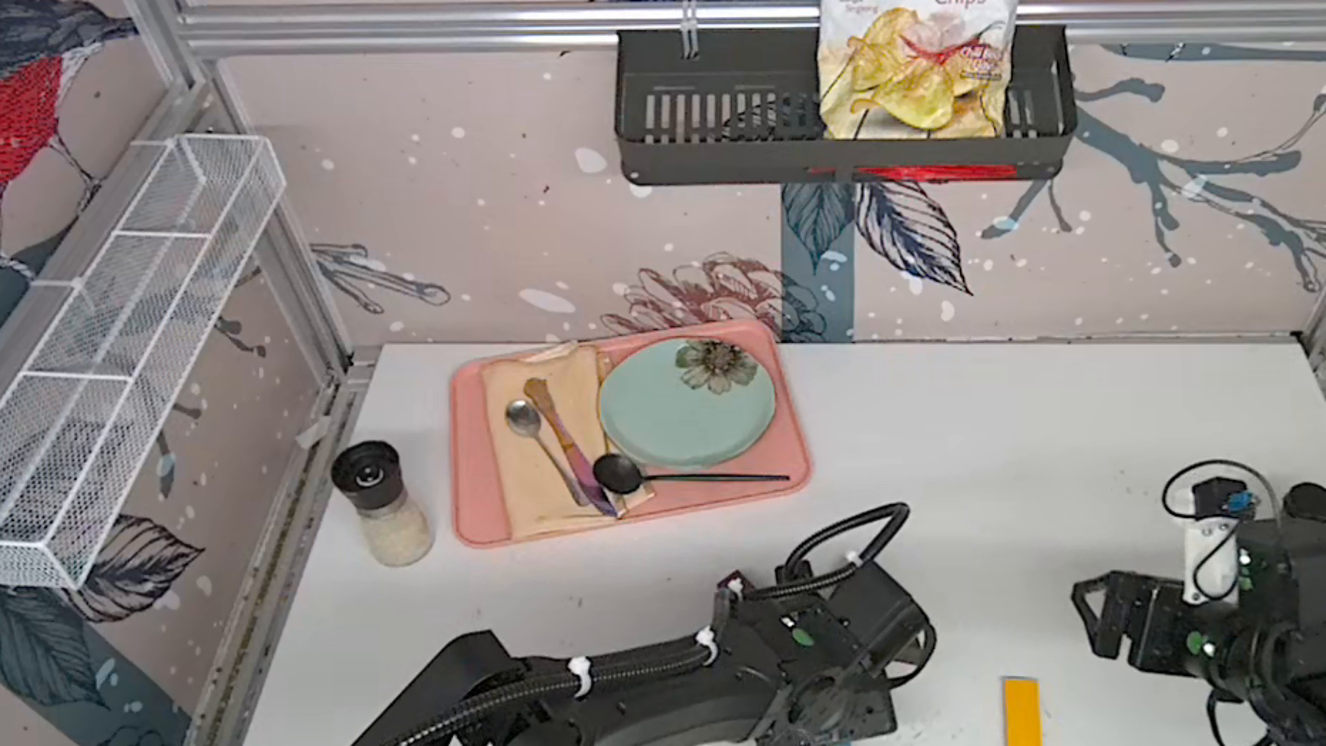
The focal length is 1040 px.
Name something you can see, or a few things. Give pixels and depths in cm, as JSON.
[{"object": "orange long block", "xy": [1026, 706], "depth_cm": 94.3}, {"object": "black ladle spoon", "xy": [611, 473], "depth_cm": 108.7}, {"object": "beige napkin on tray", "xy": [543, 503], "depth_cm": 107.7}, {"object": "white spice jar black lid", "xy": [393, 524], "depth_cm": 101.2}, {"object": "pink tray", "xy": [781, 456], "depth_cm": 112.2}, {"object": "white wire mesh shelf", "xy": [24, 494], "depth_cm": 70.9}]
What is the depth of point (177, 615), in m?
0.97
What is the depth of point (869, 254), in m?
1.19
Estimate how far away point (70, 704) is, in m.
0.83
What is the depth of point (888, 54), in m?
0.88
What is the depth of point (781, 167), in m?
0.92
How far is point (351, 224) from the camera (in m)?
1.13
